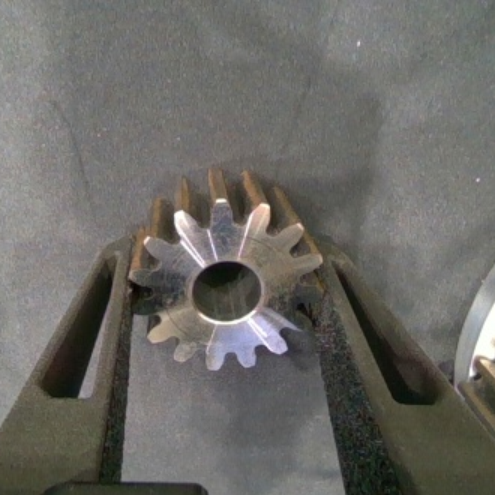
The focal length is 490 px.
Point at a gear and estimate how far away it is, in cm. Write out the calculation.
Pixel: (219, 284)
Opposite edges: (188, 359), (256, 179)
Span in pixels = √((256 - 188)² + (359 - 179)²) = 192 px
Real span ≈ 4.7 cm
Distance from the camera = focal length × real span / span in pixels = 490 × 4.7 / 192 = 12.0 cm
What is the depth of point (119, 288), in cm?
10.4
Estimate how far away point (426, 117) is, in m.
0.116
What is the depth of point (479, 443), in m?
0.070
